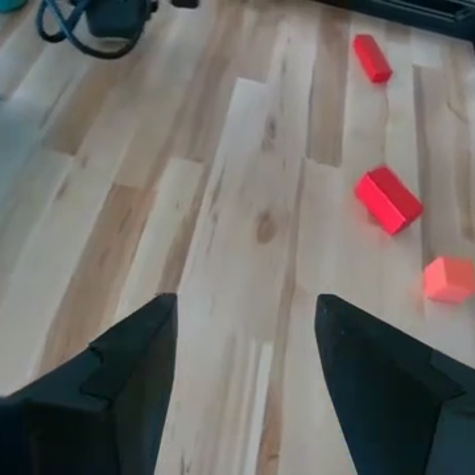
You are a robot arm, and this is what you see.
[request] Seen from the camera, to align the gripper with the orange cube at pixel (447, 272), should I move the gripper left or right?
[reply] right
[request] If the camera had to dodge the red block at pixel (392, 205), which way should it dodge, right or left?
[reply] left
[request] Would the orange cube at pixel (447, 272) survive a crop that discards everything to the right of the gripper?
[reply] no
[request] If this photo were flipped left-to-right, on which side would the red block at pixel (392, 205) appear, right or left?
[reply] left
